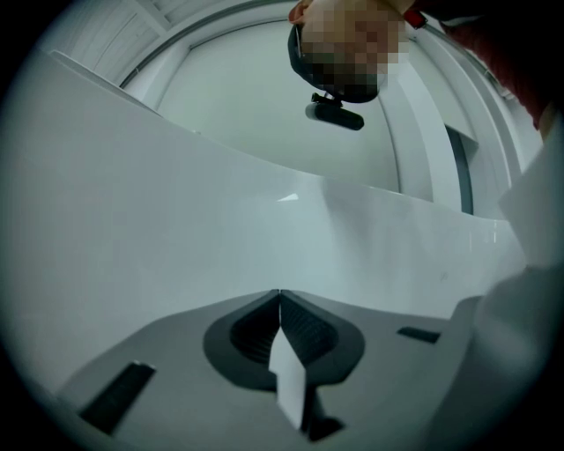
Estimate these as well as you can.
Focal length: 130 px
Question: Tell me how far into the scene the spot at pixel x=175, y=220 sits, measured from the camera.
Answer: 0.183 metres

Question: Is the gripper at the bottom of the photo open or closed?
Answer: It appears to be closed.

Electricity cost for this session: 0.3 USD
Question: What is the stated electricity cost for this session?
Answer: 0.3 USD

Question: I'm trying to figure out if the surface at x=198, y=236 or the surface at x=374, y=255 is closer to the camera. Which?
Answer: the surface at x=198, y=236

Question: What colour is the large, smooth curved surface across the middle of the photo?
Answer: The large curved surface is white.

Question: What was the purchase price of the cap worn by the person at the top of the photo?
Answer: The purchase price of the cap cannot be determined from the photo.

